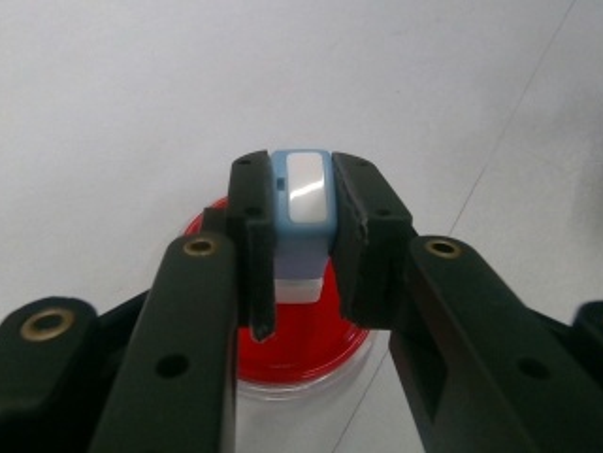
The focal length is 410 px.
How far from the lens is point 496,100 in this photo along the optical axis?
244 millimetres

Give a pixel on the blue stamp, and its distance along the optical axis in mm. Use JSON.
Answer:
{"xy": [302, 202], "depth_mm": 100}

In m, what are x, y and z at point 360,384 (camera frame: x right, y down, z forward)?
(0.021, 0.056, 0.146)

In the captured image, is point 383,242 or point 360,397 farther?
point 360,397

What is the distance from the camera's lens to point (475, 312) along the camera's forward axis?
0.063 m

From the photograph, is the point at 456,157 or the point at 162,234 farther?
the point at 456,157

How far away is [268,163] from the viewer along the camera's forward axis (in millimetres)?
108

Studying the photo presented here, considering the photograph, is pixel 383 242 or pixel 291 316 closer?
pixel 383 242

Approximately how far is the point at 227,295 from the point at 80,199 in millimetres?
131

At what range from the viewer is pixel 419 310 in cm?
7.4

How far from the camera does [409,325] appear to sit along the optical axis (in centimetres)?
8.2

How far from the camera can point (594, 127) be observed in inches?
9.60

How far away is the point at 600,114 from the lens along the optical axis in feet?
0.826

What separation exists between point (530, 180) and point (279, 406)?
167 millimetres

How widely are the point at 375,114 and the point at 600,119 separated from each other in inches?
5.37

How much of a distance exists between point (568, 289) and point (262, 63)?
7.32 inches

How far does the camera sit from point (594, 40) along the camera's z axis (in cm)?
29.4

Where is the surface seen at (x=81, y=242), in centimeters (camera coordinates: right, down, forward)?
(-8.7, 0.6, 15.5)
